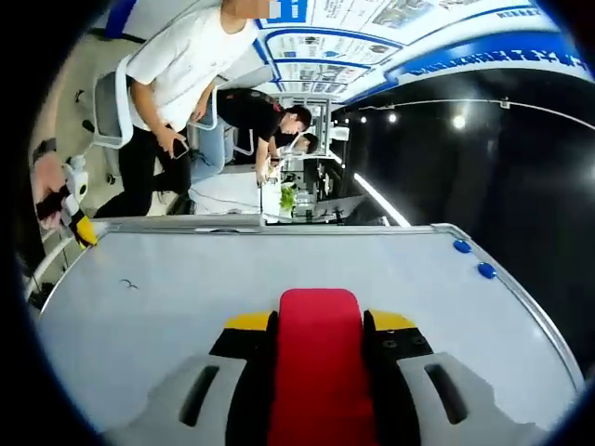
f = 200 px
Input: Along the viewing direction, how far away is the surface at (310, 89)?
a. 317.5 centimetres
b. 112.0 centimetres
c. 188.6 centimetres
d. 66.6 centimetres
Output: a
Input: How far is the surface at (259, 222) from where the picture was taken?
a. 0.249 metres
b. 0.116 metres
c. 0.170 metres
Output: a
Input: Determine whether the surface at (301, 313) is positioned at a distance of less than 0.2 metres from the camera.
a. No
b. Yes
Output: b
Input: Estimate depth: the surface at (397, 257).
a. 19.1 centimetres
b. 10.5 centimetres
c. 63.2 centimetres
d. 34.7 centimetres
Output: a
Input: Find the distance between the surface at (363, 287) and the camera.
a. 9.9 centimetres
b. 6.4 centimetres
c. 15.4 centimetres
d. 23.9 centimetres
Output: c
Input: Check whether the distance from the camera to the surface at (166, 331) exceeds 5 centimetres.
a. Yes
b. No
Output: a
